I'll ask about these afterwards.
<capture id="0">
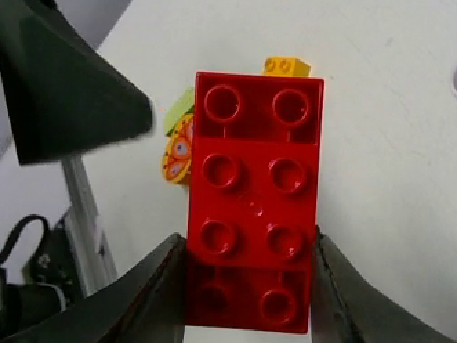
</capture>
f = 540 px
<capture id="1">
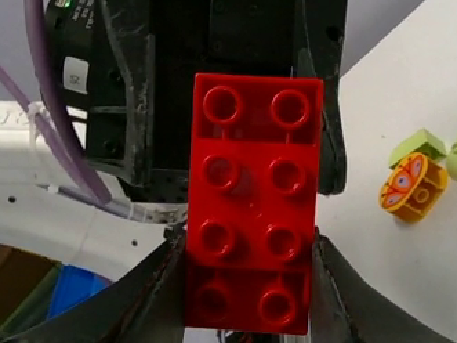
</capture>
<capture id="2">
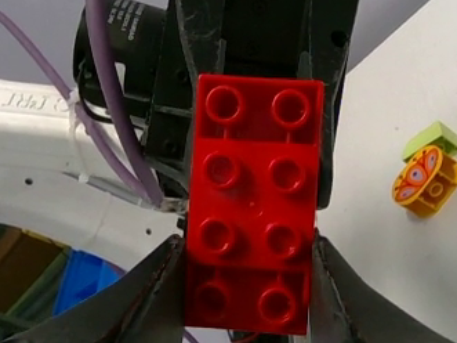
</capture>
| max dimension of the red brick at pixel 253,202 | 6.1 centimetres |
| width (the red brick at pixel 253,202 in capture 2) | 3.1 centimetres |
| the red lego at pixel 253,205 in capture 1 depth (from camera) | 13.1 centimetres |
